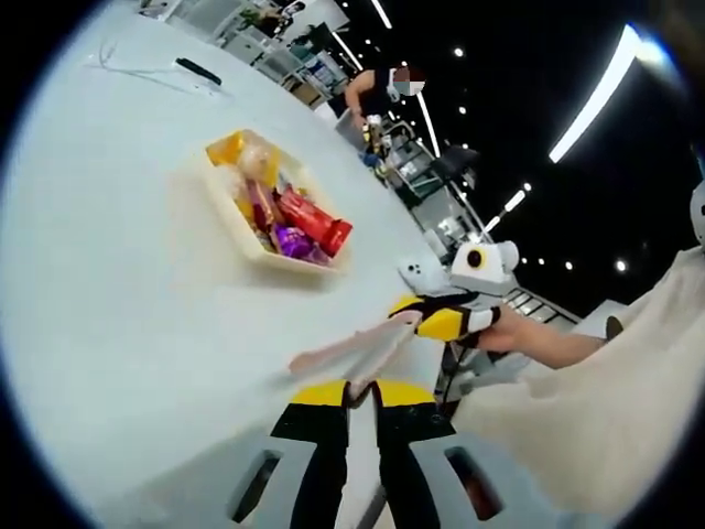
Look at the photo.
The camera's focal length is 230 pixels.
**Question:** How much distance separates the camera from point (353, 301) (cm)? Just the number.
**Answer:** 30.0

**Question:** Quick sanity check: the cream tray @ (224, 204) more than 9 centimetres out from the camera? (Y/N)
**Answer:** Y

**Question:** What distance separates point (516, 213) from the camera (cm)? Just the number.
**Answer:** 388.1

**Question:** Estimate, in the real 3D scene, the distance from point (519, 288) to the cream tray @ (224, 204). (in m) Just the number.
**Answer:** 6.578

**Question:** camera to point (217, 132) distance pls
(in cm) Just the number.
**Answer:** 22.8

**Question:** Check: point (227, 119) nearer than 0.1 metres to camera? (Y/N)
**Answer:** N

